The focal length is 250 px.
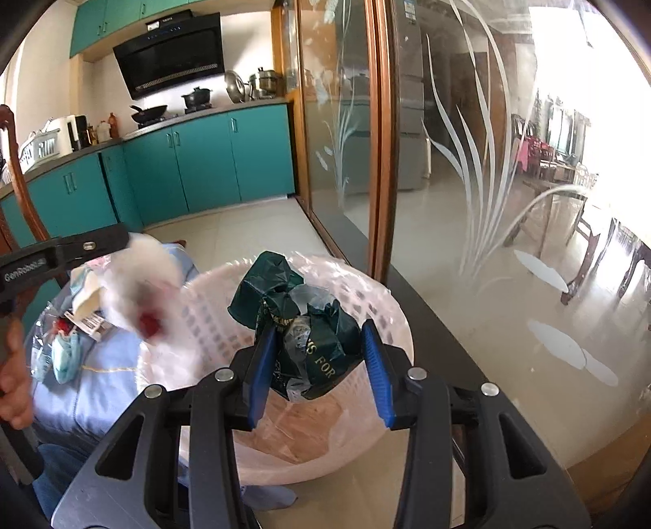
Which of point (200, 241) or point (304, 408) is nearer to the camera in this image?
point (304, 408)

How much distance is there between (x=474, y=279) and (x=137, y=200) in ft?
6.733

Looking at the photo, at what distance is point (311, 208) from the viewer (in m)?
1.525

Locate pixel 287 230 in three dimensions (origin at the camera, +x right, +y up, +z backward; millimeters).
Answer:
(-205, 195, -1470)

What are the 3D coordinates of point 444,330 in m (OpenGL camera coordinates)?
(0.275, -0.150, -0.502)

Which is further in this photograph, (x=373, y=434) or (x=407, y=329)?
(x=407, y=329)

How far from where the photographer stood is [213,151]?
4.949 feet

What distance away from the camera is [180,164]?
1.471m

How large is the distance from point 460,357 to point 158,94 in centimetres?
254.7

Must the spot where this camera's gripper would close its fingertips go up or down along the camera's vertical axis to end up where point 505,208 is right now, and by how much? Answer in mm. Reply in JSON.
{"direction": "up", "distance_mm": 117}

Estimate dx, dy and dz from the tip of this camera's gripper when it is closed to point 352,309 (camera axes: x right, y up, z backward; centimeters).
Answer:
(3.8, -2.1, -18.7)

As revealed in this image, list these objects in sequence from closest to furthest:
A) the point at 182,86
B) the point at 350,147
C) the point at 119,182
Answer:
the point at 350,147
the point at 119,182
the point at 182,86

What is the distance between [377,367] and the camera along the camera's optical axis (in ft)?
0.274

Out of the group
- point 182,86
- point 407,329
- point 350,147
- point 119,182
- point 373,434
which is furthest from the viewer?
point 182,86

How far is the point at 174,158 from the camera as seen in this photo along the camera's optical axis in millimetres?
1430

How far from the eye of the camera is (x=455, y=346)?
466 millimetres

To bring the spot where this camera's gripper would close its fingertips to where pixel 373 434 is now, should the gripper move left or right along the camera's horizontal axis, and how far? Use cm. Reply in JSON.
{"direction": "right", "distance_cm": 3.6}

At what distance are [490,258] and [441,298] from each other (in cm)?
17.6

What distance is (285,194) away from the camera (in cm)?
186.3

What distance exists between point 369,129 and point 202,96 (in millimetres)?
1608

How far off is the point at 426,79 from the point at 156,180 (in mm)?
1807

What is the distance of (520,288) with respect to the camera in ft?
0.944

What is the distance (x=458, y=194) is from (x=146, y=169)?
1895 millimetres

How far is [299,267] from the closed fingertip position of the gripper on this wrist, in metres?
0.206

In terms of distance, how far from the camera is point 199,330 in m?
0.283

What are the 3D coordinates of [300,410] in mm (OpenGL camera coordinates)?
(-35, -245, -367)
